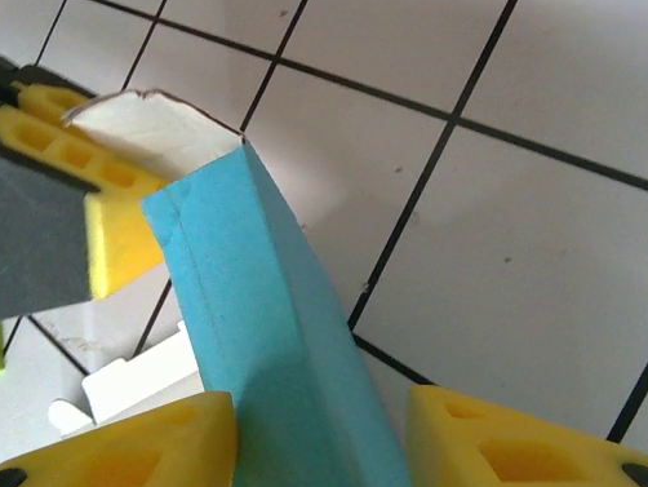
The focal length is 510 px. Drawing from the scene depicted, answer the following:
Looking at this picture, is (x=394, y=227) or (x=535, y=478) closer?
(x=535, y=478)

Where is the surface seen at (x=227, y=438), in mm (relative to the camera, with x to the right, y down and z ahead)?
(-16, 33, 87)

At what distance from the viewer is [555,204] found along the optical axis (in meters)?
0.19

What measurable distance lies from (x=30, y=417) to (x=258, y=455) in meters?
0.28

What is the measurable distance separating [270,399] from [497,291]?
129 mm

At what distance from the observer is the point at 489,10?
210 millimetres

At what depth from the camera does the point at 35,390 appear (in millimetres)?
300

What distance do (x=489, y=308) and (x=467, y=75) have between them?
0.312 ft

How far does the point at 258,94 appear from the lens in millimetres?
259

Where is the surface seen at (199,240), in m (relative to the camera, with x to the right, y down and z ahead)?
(-0.025, -0.001, 0.101)

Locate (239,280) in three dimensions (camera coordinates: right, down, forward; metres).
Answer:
(-0.016, 0.007, 0.096)

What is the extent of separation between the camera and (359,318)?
0.711 ft

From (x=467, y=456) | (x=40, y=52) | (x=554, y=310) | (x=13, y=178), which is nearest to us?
(x=467, y=456)

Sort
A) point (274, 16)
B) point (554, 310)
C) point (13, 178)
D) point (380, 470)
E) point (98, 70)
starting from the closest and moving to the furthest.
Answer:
point (380, 470), point (13, 178), point (554, 310), point (274, 16), point (98, 70)

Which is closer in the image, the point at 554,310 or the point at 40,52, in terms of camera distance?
the point at 554,310

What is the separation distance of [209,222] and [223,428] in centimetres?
3.9

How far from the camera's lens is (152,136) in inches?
5.24

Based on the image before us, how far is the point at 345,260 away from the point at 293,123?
0.240ft

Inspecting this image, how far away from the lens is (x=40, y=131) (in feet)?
0.44

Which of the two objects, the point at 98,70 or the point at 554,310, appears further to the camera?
the point at 98,70

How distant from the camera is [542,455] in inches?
2.80

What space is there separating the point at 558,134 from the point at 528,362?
8.5 cm

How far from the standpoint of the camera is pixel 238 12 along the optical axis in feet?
0.90
